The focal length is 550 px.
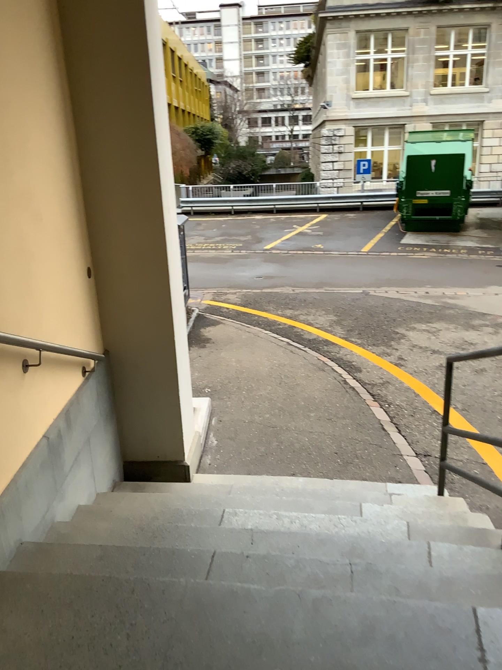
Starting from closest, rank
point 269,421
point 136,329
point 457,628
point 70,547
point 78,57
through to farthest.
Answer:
point 457,628 < point 70,547 < point 78,57 < point 136,329 < point 269,421

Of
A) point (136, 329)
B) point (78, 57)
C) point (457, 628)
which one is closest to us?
point (457, 628)

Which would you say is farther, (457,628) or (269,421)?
(269,421)

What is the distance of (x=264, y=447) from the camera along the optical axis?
4359mm

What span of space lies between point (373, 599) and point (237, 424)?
301 centimetres

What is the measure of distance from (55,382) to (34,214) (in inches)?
31.1

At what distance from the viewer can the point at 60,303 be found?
284cm

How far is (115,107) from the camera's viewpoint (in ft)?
10.2

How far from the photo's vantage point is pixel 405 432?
14.9 ft

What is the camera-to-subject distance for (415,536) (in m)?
2.54

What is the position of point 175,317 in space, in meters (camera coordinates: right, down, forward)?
(-0.47, -0.07, 3.51)

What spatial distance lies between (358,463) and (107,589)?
2632 millimetres

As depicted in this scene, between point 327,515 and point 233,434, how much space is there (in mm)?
1836

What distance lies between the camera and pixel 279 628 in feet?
5.19

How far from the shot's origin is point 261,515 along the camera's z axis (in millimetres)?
2756

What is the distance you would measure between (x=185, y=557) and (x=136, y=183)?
2.11m

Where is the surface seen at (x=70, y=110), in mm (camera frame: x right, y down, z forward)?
(-1000, -1213, 3094)

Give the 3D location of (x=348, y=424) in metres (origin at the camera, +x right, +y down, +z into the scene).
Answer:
(0.83, 0.81, 4.68)

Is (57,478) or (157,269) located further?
(157,269)

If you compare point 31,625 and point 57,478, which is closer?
point 31,625

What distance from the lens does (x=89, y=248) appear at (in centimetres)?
336

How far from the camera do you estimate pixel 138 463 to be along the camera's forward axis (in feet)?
12.6

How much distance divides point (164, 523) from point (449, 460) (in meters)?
2.47
